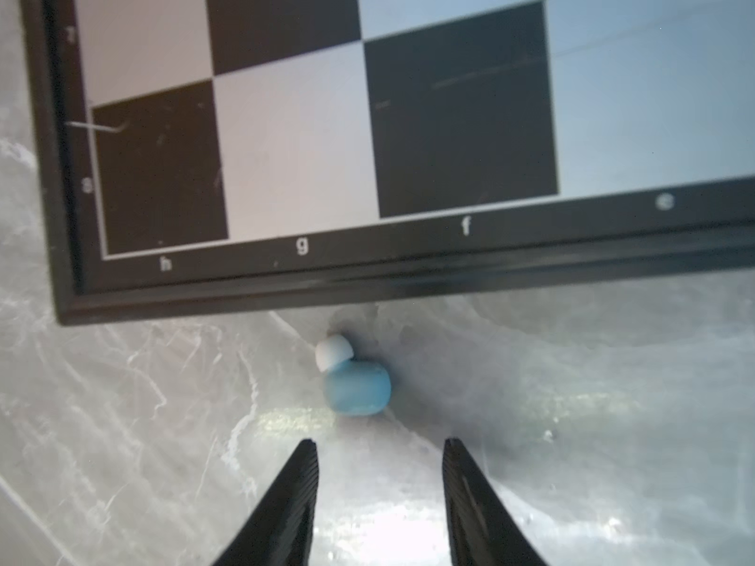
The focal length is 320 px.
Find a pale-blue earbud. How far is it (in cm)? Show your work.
Position in the image: (356, 387)
Edge pixels: (322, 382), (384, 366)
Size in pixels = sqrt((384 - 322)**2 + (382 - 366)**2) = 64 px
Real size ~ 2.0 cm
Depth = focal length * real size / size in pixels = 320 * 2.0 / 64 = 10.0 cm
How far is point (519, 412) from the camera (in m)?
0.100
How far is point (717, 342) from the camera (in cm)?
9.0
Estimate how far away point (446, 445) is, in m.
0.091
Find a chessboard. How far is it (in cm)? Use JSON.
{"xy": [281, 123], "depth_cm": 7.2}
